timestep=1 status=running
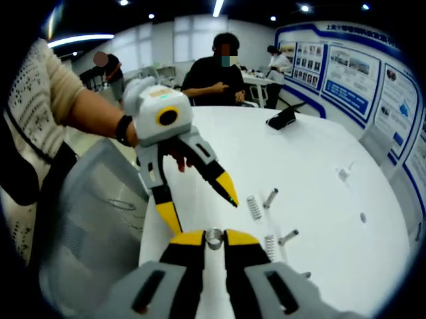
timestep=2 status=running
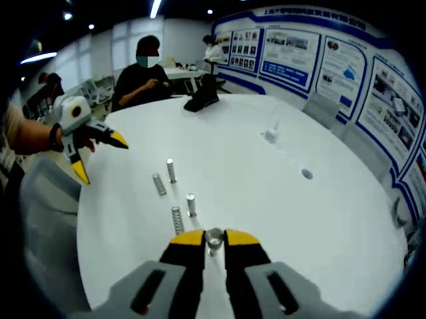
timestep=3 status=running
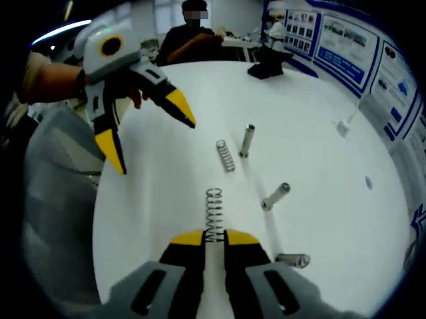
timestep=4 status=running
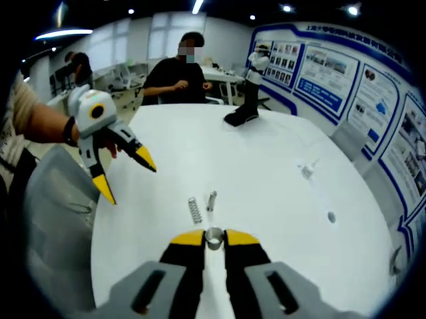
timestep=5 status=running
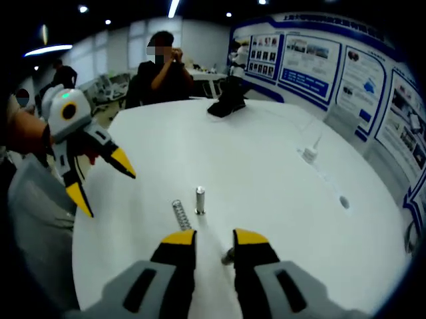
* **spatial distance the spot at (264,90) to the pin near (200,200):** 316.2 cm.
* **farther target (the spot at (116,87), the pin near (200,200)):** The spot at (116,87).
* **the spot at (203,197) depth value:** 18.0 cm.
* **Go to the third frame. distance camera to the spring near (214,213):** 16.8 cm.
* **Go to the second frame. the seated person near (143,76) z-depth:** 84.6 cm.
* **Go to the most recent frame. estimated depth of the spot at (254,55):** 253.8 cm.
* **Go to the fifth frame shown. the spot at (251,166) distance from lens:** 30.5 cm.
